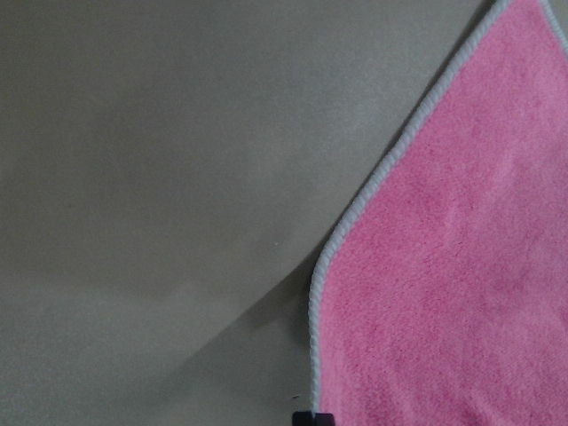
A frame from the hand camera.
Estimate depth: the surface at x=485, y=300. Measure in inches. That's 10.2 in.
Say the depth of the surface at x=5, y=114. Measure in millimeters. About 133 mm from the camera.
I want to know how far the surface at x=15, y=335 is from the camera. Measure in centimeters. Close to 15.0 cm.
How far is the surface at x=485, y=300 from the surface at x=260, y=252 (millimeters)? Estimated: 160 mm.
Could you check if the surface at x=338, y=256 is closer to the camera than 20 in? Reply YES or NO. YES
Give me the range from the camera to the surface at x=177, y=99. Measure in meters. The depth is 0.155 m.
